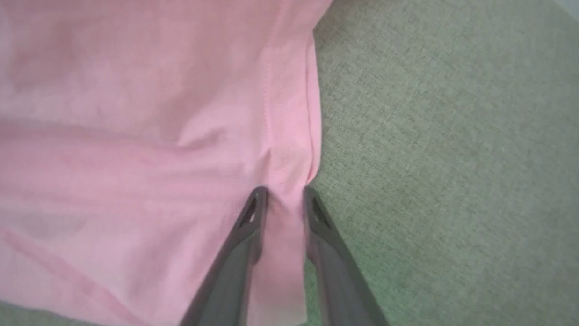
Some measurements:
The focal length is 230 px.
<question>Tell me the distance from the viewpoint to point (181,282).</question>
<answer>About 8.5cm.</answer>
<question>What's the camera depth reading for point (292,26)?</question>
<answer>About 10.3cm.</answer>
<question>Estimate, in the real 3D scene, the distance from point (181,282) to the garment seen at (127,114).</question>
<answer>About 7.0cm.</answer>
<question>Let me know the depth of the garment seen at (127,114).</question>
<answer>About 9.1cm.</answer>
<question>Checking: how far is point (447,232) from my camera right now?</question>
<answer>About 10.8cm.</answer>
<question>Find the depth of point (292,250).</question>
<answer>About 9.3cm.</answer>
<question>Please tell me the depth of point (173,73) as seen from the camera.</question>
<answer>About 9.6cm.</answer>
